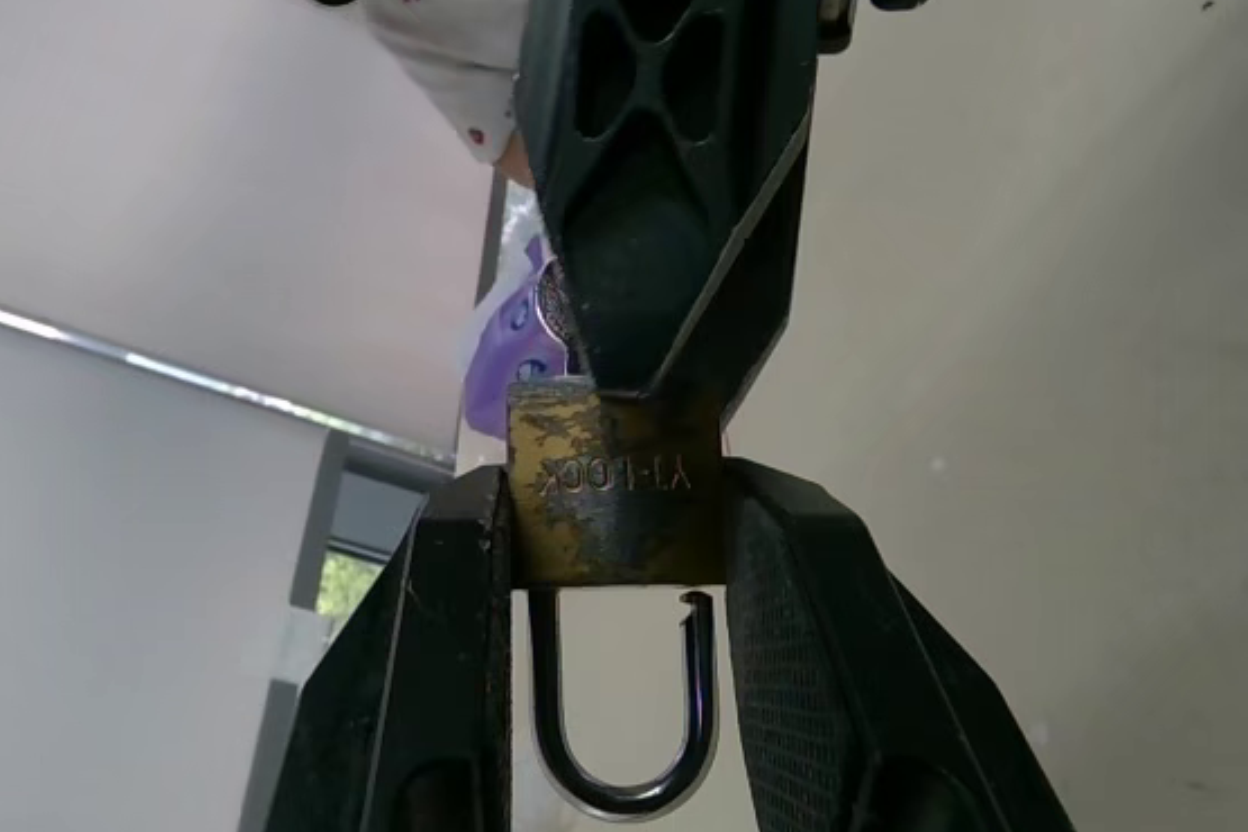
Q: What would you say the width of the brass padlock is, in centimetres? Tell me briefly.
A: 2.3 centimeters, roughly.
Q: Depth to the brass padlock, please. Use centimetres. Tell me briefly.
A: 9.5 centimeters or so.
